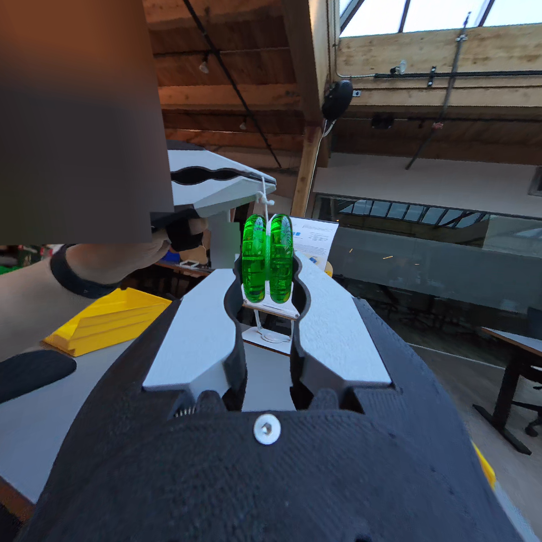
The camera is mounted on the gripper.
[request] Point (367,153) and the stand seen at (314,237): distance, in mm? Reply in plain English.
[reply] The Euclidean distance from point (367,153) to the stand seen at (314,237) measures 4137 mm.
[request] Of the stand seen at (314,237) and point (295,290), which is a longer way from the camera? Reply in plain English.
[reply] Between the stand seen at (314,237) and point (295,290), the one lying at greater depth is the stand seen at (314,237).
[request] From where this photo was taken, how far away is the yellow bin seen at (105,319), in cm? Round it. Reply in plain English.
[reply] The yellow bin seen at (105,319) sits 58 cm from the camera.
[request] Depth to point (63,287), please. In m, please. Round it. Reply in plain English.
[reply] Point (63,287) appears at a camera distance of 0.22 m.
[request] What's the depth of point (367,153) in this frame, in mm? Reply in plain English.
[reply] Point (367,153) is at a depth of 4113 mm.
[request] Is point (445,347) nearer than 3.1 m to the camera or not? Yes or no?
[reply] No.
